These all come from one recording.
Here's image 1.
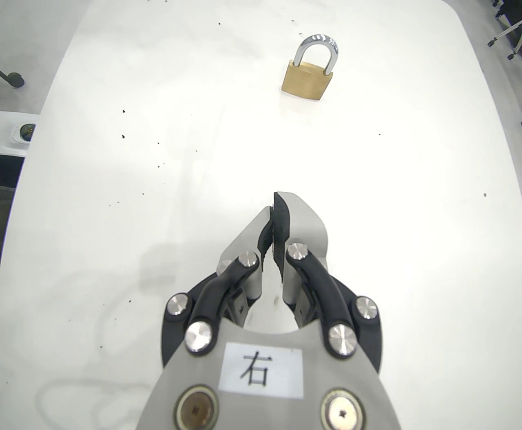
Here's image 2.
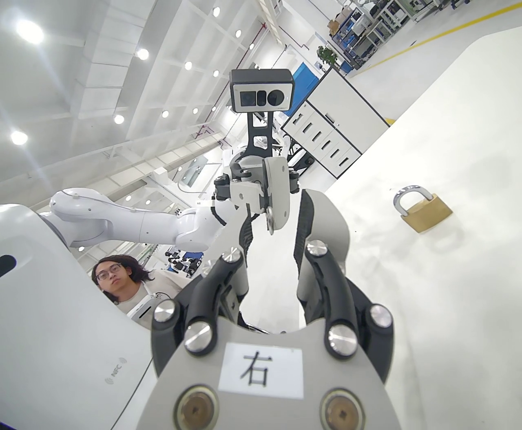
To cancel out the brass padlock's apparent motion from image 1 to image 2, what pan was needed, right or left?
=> right
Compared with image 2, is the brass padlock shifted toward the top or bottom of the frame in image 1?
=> top
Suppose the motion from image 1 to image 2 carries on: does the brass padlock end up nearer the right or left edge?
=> right
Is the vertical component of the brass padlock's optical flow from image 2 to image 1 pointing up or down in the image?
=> up
